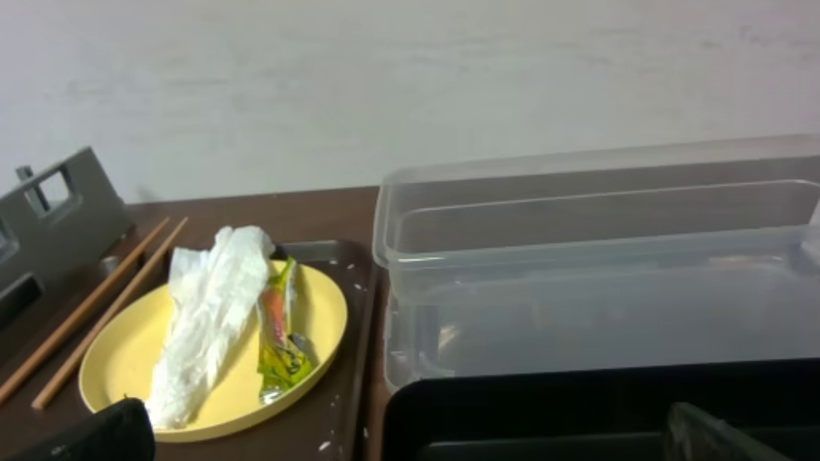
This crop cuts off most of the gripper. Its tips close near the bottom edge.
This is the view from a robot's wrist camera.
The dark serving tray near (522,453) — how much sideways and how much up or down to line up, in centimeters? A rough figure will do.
right: 7 centimeters and down: 14 centimeters
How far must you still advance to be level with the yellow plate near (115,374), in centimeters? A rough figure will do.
22 centimeters
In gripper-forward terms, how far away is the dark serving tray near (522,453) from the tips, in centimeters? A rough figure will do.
14 centimeters
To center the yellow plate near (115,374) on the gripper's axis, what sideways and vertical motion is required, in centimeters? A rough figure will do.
left: 20 centimeters and down: 15 centimeters
